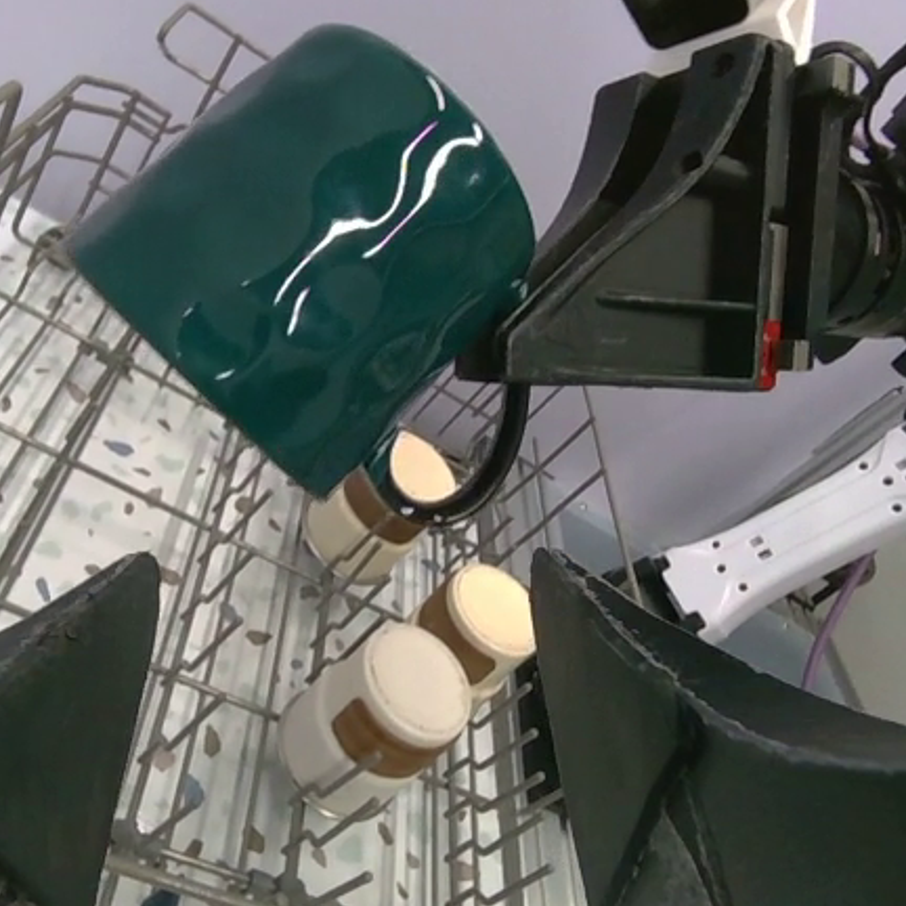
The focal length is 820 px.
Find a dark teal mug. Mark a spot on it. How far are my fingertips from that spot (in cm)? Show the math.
Where the fingertips would meet: at (345, 561), depth ≈ 14.8 cm
Dark teal mug: at (328, 235), depth ≈ 16.5 cm
Ahead = object depth - fingertip depth = 16.5 - 14.8 = 1.7 cm
Right of the fingertips ≈ -0.4 cm
Down from the fingertips ≈ -6.3 cm
Straight-line distance = √(ahead² + right² + down²) = √(1.7² + (-0.4)² + (-6.3)²) = 6.5 cm
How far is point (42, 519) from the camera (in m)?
0.495
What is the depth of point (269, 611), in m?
0.555
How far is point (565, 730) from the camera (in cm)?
12.3
